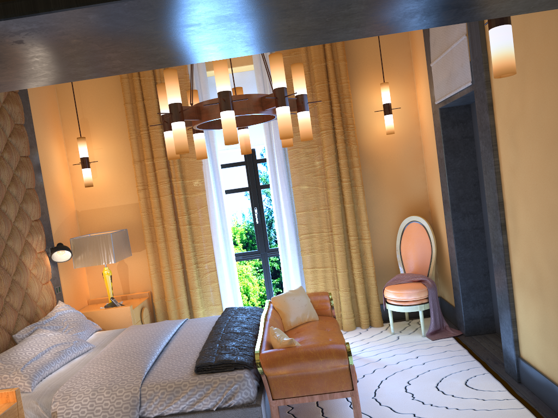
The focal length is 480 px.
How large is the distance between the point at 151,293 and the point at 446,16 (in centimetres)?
465

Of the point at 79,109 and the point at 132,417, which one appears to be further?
the point at 79,109

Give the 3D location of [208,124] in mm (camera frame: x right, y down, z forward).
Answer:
(-525, -706, 3597)

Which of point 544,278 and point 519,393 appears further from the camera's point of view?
point 519,393

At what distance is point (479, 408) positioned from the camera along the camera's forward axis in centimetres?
321

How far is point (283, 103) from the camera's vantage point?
3.03 meters

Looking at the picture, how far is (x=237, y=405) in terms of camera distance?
300cm

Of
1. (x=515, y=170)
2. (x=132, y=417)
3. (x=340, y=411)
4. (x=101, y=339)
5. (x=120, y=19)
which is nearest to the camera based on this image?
(x=120, y=19)

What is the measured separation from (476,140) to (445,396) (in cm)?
229

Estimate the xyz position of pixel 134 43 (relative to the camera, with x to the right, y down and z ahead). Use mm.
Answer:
(-407, -495, 1363)

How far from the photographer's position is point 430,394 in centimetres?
351

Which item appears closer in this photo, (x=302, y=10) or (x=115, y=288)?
(x=302, y=10)

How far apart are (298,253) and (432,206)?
60.4 inches

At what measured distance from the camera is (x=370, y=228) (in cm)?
534

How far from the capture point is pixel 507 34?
1.97m

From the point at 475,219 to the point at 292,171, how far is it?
1.88 m

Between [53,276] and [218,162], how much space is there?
201cm

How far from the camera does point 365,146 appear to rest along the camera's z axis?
528 centimetres

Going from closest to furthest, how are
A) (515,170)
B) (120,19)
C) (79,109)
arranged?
1. (120,19)
2. (515,170)
3. (79,109)

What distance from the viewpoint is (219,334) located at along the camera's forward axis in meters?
3.64

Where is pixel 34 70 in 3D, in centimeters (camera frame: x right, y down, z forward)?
(-75, -45, 148)

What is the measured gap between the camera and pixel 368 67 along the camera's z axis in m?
5.21

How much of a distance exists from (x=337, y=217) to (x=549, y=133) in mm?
2608
